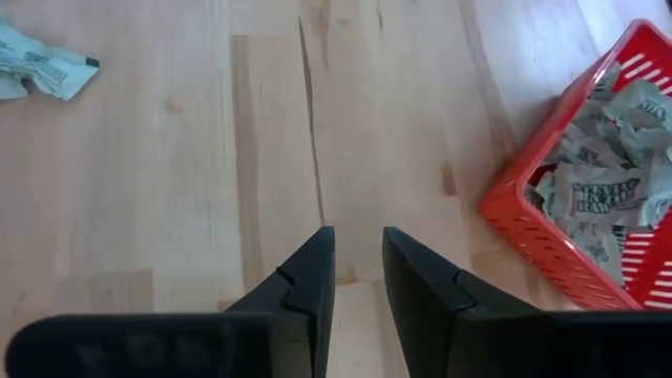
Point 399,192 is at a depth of 8.0 inches.
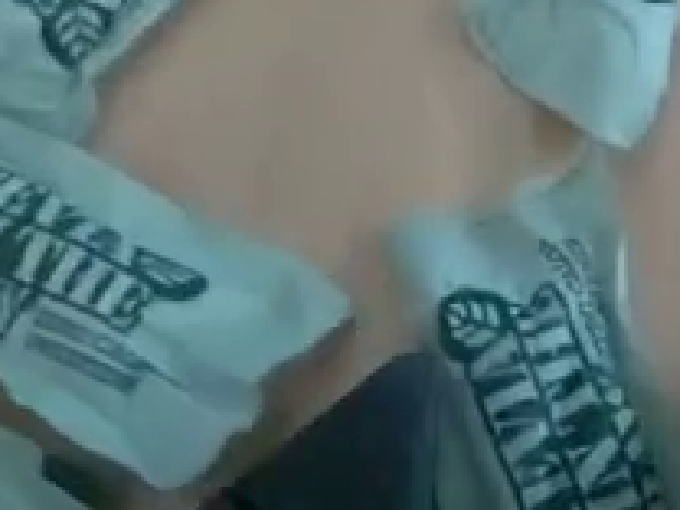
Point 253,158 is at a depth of 4.9 inches.
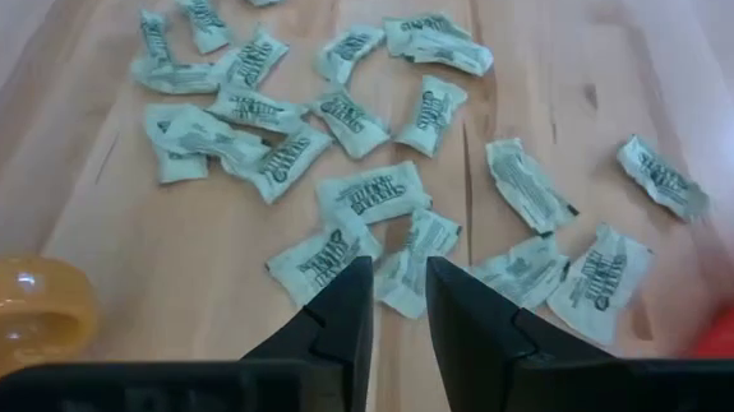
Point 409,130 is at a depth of 9.5 inches.
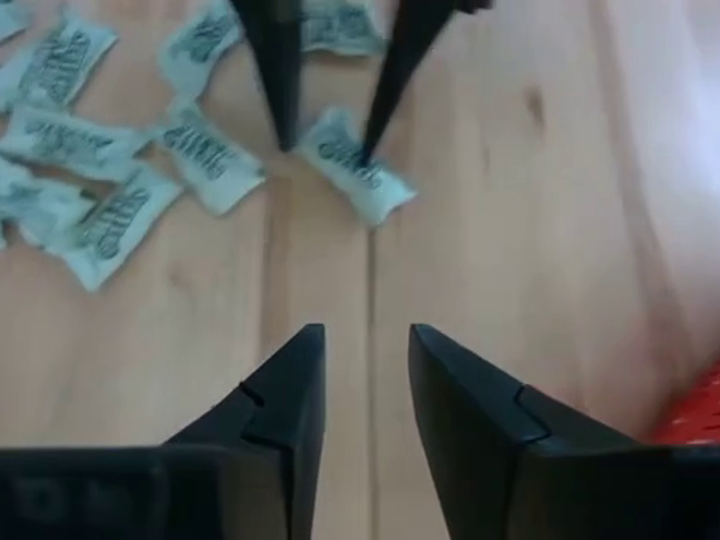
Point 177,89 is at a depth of 8.4 inches.
